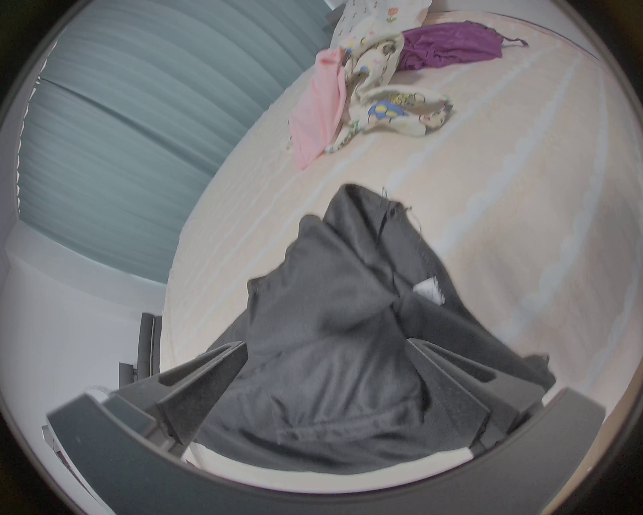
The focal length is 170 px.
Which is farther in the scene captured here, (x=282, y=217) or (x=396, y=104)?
(x=282, y=217)

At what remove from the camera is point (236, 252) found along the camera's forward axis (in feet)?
1.033

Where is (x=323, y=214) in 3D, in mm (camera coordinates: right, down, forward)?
(3, -50, 198)

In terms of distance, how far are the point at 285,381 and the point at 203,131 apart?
161.7 cm

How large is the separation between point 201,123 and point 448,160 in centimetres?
158.4

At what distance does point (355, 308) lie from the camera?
11.8 cm

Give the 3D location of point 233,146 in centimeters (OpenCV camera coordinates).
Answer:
(-70.1, -88.8, 116.5)

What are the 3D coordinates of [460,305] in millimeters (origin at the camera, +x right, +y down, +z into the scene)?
(86, 30, 87)

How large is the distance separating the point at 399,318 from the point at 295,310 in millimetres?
87

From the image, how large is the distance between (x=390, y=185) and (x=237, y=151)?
3.084 feet

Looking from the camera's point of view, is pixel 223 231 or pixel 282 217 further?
pixel 223 231

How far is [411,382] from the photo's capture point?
0.287 ft

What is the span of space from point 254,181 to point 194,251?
41.4 centimetres

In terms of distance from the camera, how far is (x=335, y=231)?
147 mm

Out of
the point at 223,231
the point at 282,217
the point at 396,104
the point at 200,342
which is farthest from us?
the point at 223,231

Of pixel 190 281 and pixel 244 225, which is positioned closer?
pixel 244 225

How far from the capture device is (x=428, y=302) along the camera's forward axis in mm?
100

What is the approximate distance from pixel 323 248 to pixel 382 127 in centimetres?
18.2

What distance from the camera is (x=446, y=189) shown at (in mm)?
121

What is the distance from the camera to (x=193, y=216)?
3.272 feet

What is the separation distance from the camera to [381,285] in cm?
11.0

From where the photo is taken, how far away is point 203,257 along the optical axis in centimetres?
46.8

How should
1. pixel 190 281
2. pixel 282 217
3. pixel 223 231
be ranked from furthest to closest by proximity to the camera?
1. pixel 190 281
2. pixel 223 231
3. pixel 282 217
